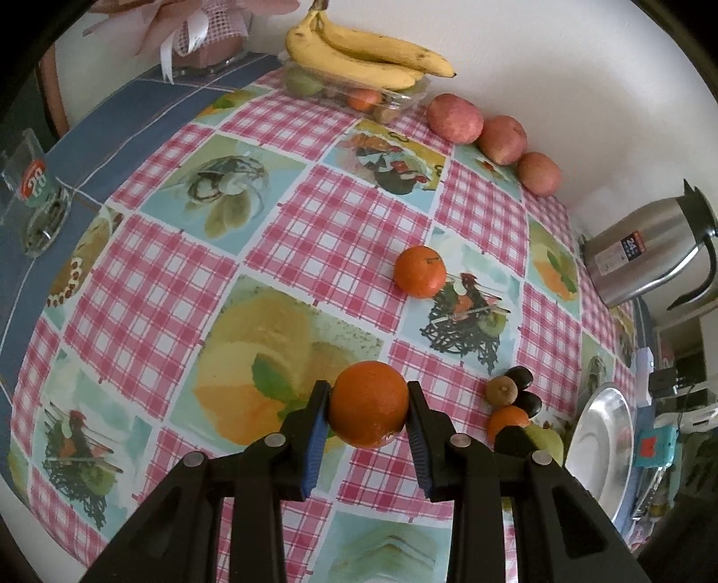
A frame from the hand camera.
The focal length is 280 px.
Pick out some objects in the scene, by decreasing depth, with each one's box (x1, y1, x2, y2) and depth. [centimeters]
1. red apple: [517, 152, 562, 197], 29.9 cm
2. red apple: [476, 115, 527, 165], 28.8 cm
3. red apple: [427, 93, 484, 144], 26.7 cm
4. clear plastic container: [279, 52, 430, 124], 24.8 cm
5. brown kiwi: [485, 376, 518, 407], 18.9 cm

